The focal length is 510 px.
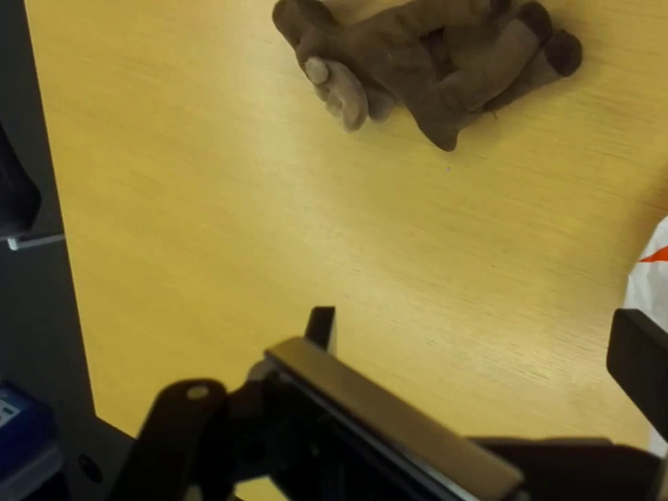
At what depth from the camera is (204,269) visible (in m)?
0.665

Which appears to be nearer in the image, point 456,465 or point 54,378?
point 456,465

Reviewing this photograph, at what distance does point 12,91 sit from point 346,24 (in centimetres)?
224.5

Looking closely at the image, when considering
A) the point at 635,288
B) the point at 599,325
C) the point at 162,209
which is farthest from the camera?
the point at 162,209

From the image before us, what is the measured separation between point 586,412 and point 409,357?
0.594 feet

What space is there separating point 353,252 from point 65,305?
2569 millimetres

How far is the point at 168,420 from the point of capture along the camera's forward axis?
0.313ft

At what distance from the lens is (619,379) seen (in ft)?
0.478

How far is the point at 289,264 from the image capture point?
23.04 inches

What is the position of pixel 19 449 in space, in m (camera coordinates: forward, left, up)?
(3.209, 1.860, -1.185)

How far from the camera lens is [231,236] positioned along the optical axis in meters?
0.617

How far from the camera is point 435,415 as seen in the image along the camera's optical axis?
1.831 feet

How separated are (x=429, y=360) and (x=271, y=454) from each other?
0.442 meters

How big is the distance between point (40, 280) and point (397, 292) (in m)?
2.690

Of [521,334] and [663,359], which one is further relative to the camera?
[521,334]

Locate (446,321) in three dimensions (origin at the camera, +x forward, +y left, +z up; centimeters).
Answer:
(50.5, -11.3, -7.1)

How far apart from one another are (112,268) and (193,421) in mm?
738

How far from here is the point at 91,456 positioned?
3.233 metres

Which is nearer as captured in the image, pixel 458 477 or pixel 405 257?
pixel 458 477

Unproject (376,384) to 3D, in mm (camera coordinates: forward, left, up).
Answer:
(100, -8, -26)

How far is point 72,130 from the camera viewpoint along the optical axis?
693mm

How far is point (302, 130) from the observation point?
0.508m

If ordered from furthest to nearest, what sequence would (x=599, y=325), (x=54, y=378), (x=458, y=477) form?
(x=54, y=378), (x=599, y=325), (x=458, y=477)
